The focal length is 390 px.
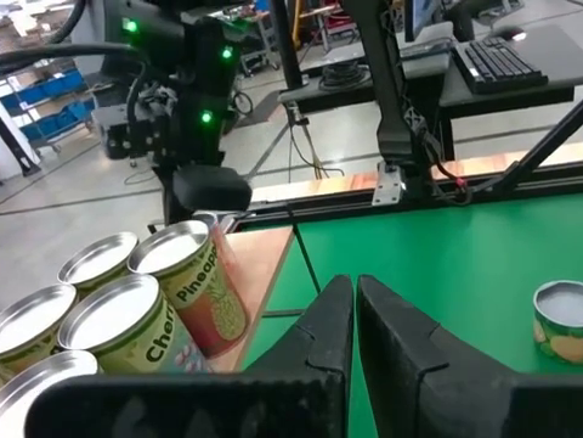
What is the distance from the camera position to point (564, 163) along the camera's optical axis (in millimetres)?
645

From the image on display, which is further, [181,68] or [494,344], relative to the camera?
[494,344]

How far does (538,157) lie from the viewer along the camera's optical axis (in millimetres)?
588

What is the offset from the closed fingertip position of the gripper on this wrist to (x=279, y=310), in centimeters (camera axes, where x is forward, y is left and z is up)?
(47.1, 3.4, -11.4)

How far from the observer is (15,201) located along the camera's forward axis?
4.57 m

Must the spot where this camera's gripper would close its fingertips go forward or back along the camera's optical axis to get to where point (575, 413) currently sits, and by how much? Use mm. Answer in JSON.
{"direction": "back", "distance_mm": 75}

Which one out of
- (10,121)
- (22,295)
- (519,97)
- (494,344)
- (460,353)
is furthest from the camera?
(10,121)

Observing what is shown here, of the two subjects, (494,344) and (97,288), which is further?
(494,344)

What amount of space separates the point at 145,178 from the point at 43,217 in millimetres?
990

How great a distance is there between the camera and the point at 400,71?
57.0 centimetres

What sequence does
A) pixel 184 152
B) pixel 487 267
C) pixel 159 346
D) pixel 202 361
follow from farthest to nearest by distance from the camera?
1. pixel 487 267
2. pixel 184 152
3. pixel 202 361
4. pixel 159 346

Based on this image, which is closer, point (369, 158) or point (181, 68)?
point (181, 68)

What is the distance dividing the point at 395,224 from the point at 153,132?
0.45 meters

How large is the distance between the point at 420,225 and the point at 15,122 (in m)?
6.15

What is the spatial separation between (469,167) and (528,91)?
308mm

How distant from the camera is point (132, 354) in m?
0.25

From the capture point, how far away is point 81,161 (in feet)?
17.09

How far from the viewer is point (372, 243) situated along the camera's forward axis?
650 millimetres

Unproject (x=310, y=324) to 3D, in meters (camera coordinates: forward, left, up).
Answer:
(0.074, -0.004, -0.020)

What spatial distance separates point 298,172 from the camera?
3.09 metres

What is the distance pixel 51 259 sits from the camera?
3.00m

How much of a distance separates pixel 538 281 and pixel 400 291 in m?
0.17

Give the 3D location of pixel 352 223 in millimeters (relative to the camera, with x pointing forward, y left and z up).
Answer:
(718, -114, -8)

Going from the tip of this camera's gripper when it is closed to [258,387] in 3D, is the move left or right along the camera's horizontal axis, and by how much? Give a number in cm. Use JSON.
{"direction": "left", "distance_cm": 2.1}

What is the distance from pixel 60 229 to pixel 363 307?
3948 mm

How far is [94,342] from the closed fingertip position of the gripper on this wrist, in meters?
0.20

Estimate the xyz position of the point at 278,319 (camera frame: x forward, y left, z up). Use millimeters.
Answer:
(568, 17, -144)
